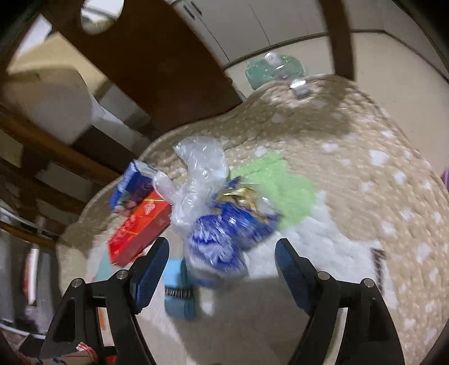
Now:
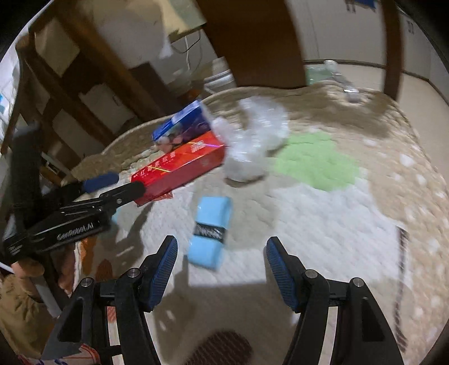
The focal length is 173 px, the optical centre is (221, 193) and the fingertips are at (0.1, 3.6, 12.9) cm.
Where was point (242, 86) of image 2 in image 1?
[173, 130]
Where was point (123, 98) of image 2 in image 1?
[78, 174]
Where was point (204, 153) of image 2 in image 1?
[156, 213]
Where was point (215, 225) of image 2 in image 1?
[180, 286]
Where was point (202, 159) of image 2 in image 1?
[157, 219]
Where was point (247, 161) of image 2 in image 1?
[187, 223]
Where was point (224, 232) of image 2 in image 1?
[190, 289]
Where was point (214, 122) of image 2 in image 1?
[154, 181]
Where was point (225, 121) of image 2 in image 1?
[164, 176]
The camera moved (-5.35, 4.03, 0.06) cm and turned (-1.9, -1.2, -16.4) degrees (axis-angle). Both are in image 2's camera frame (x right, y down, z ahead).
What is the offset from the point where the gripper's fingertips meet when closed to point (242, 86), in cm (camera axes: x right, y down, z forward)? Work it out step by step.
Same point in image 1: (173, 130)
Lens distortion: too large to triangulate
Depth ≈ 18.4 cm
Right of the camera ≈ 2.6 cm
Down from the camera ≈ -13.4 cm
From the fingertips = (right, down, depth) - fingertips = (2.6, -13.4, 18.4) - (0.1, 3.6, 12.9) = (2.5, -17.0, 5.5) cm
Between the fingers? no
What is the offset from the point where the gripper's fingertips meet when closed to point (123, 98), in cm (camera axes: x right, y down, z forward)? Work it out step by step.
Same point in image 1: (78, 174)
Lens distortion: too large to triangulate
Depth ≈ 18.9 cm
Right of the camera ≈ -13.9 cm
Down from the camera ≈ -13.5 cm
From the fingertips = (right, down, depth) - fingertips = (-13.9, -13.5, 18.9) - (0.1, 3.6, 12.9) = (-14.0, -17.1, 6.0) cm
Between the fingers? no
